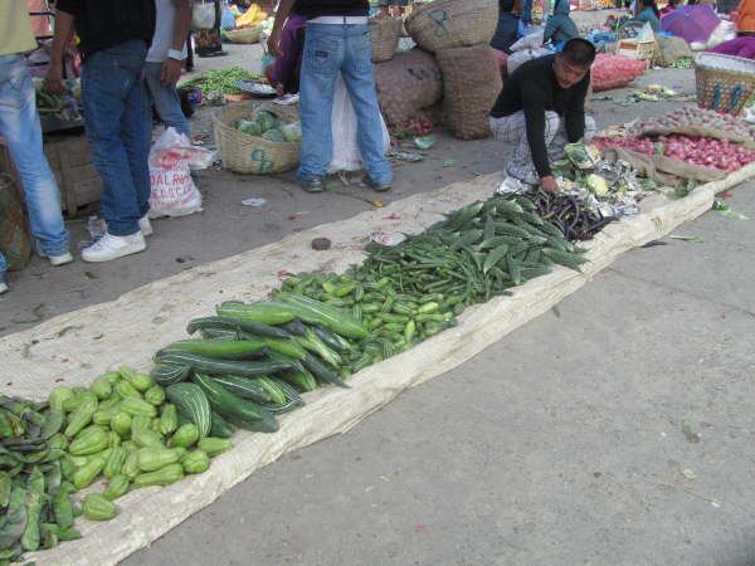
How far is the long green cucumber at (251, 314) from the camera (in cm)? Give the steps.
Opposite edges: (219, 305), (295, 318)
Actual size ≈ 35.3 cm
Size in the image = √((295 − 219)² + (318 − 305)²) = 77 px
Focal length ≈ 650 px
Distance = focal length × actual size / size in the image = 650 × 35.3 / 77 = 298.0 cm
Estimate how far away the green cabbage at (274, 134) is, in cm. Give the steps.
Opposite edges: (261, 135), (283, 135)
Actual size ≈ 20.4 cm
Size in the image = 283 − 261 = 22 px
Distance = focal length × actual size / size in the image = 650 × 20.4 / 22 = 602.7 cm
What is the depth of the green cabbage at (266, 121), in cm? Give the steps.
Opposite edges: (259, 108), (273, 128)
Actual size ≈ 24.1 cm
Size in the image = √((273 − 259)² + (128 − 108)²) = 24 px
Distance = focal length × actual size / size in the image = 650 × 24.1 / 24 = 652.7 cm
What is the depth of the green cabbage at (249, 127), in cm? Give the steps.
Opposite edges: (237, 124), (261, 130)
Actual size ≈ 23.5 cm
Size in the image = √((261 − 237)² + (130 − 124)²) = 25 px
Distance = focal length × actual size / size in the image = 650 × 23.5 / 25 = 611.0 cm
